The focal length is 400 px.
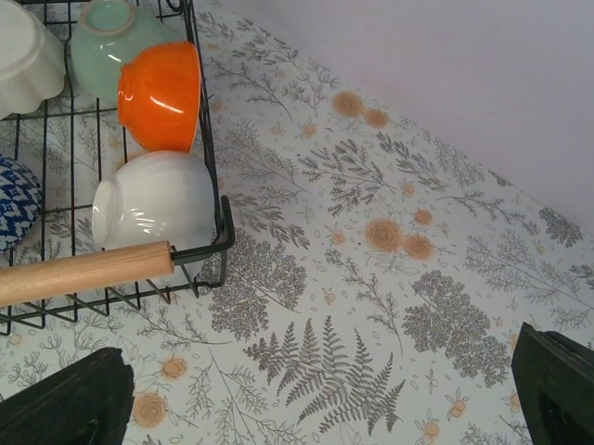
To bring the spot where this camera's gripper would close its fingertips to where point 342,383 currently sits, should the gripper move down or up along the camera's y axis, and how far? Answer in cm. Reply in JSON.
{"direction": "down", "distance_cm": 11.9}

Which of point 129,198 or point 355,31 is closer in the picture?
point 129,198

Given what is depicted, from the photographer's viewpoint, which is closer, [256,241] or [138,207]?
[138,207]

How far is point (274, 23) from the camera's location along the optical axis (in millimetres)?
526

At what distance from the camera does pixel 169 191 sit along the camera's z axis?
30.4 centimetres

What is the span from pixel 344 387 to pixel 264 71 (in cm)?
38.7

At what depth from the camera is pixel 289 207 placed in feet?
1.455

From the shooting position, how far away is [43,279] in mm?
194

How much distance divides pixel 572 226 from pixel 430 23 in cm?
29.8

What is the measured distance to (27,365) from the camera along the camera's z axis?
1.172ft

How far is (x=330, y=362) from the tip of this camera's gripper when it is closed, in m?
0.306

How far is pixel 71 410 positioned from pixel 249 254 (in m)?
0.343

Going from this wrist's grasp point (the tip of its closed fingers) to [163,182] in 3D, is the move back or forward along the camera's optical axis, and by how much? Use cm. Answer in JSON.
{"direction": "forward", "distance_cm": 21.1}

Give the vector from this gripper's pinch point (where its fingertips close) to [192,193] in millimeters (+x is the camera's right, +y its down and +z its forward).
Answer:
(-86, -57, 214)

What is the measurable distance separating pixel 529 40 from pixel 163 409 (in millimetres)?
466

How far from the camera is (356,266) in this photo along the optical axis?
42.4 centimetres

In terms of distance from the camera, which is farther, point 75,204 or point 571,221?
point 571,221

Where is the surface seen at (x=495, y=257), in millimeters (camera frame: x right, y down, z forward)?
(226, 40, 444)

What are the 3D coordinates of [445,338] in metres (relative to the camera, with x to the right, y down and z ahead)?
(0.153, 0.120, 0.402)

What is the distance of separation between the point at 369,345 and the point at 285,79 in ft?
1.119

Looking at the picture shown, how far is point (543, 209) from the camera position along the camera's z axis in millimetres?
476

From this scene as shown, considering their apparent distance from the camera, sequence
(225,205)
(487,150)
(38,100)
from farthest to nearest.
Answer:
(487,150) → (38,100) → (225,205)

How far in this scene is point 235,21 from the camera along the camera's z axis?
544 millimetres

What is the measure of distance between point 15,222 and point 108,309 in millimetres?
114

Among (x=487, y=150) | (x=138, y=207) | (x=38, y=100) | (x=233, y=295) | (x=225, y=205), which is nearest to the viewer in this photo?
(x=225, y=205)

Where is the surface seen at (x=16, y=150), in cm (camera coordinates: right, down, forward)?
(-30.0, -7.7, 43.5)

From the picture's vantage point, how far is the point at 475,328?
0.409 meters
